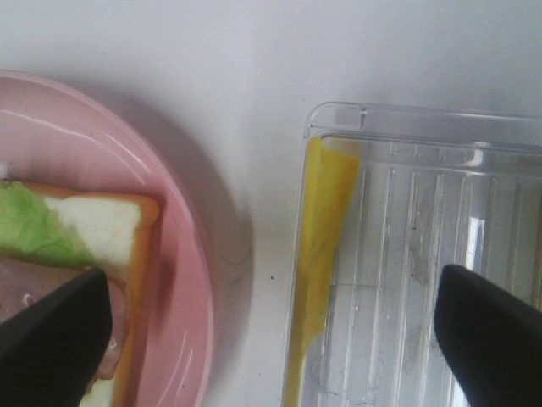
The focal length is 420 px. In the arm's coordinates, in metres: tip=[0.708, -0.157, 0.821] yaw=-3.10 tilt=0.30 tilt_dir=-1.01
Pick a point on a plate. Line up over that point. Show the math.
Plate: pixel (63, 140)
Spot straight below the gripper: (292, 234)
Error right in the picture ≈ -0.112 m
Error up in the picture ≈ 0.044 m
Picture right, in the arm's axes = (cos(yaw), sin(yaw)) = (cos(-3.10), sin(-3.10)) = (-0.999, -0.042)
Picture up, in the arm's axes = (-sin(yaw), cos(yaw)) = (0.042, -0.999)
Move = error right × picture right + error up × picture up = -0.112 × (-0.999, -0.042) + 0.044 × (0.042, -0.999) = (0.114, -0.039) m
Target = tip + move = (0.708, -0.157) + (0.114, -0.039) = (0.822, -0.196) m
Length of the move = √(0.114² + (-0.039)²) = 0.120 m
Lined up before moving (within 0.02 m)? 0.120 ≥ 0.02, so no
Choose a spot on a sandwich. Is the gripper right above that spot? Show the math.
Sandwich: pixel (59, 232)
Spot straight below the gripper: (292, 234)
Error right in the picture ≈ -0.101 m
Error up in the picture ≈ 0.003 m
Picture right, in the arm's axes = (cos(yaw), sin(yaw)) = (cos(-3.10), sin(-3.10)) = (-0.999, -0.042)
Picture up, in the arm's axes = (-sin(yaw), cos(yaw)) = (0.042, -0.999)
Move = error right × picture right + error up × picture up = -0.101 × (-0.999, -0.042) + 0.003 × (0.042, -0.999) = (0.101, 0.001) m
Target = tip + move = (0.708, -0.157) + (0.101, 0.001) = (0.809, -0.156) m
Length of the move = √(0.101² + 0.001²) = 0.101 m
Lined up (within 0.02 m)? 0.101 ≥ 0.02, so no
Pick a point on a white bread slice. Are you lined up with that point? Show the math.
White bread slice: pixel (113, 224)
Spot straight below the gripper: (292, 234)
Error right in the picture ≈ -0.078 m
Error up in the picture ≈ 0.007 m
Picture right, in the arm's axes = (cos(yaw), sin(yaw)) = (cos(-3.10), sin(-3.10)) = (-0.999, -0.042)
Picture up, in the arm's axes = (-sin(yaw), cos(yaw)) = (0.042, -0.999)
Move = error right × picture right + error up × picture up = -0.078 × (-0.999, -0.042) + 0.007 × (0.042, -0.999) = (0.078, -0.004) m
Target = tip + move = (0.708, -0.157) + (0.078, -0.004) = (0.786, -0.161) m
Length of the move = √(0.078² + (-0.004)²) = 0.078 m
Lined up (within 0.02 m)? 0.078 ≥ 0.02, so no
